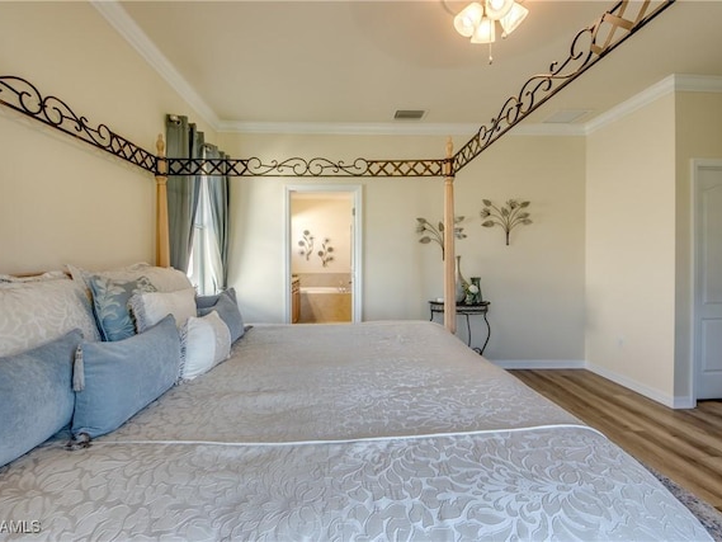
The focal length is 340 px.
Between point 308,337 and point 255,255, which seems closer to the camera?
point 308,337

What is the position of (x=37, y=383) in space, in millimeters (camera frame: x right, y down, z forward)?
(-783, 273, 816)

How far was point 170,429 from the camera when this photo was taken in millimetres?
947

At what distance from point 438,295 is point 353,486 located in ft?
10.6

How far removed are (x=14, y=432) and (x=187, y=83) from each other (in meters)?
2.87

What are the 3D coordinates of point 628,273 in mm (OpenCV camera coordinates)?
(2622, 25, 3336)

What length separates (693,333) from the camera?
2.89 meters

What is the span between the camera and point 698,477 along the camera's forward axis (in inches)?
77.5

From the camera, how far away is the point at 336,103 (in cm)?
319

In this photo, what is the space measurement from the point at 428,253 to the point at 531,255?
1.18m

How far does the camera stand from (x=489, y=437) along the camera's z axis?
0.90 metres

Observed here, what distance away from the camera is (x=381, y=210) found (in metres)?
3.79

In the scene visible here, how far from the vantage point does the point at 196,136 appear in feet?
9.00

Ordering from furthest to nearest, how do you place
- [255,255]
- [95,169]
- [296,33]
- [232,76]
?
[255,255] > [232,76] > [296,33] > [95,169]

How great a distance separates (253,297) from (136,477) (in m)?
3.07

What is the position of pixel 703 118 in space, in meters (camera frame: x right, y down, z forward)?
(2.88, -1.28, 2.87)

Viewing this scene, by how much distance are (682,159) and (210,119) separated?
14.1 ft

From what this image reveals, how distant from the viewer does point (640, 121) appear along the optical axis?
10.4ft

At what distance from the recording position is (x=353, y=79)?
276cm

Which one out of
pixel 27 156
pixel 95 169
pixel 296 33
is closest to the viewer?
pixel 27 156

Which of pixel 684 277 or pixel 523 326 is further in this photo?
pixel 523 326

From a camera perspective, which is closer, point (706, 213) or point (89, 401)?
point (89, 401)

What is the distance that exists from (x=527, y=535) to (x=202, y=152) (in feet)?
10.5
